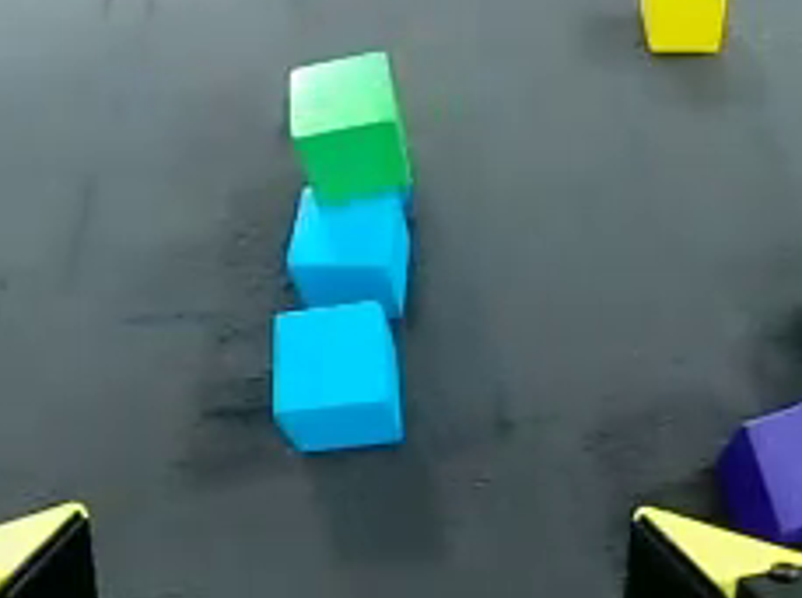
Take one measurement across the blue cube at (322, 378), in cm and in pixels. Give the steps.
True size ≈ 3.2 cm
Edges: (275, 383), (397, 371)
Apparent size = √((397 - 275)² + (383 - 371)²) = 123 px
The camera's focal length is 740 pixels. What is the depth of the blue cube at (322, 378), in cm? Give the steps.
Depth = focal length · true size / apparent size = 740 · 3.2 / 123 = 19.3 cm
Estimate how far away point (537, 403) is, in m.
0.203
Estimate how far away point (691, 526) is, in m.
0.094
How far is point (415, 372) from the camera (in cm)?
21.7
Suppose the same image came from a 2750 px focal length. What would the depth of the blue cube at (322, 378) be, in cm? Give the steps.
Depth = focal length · true size / apparent size = 2750 · 3.2 / 123 = 71.5 cm
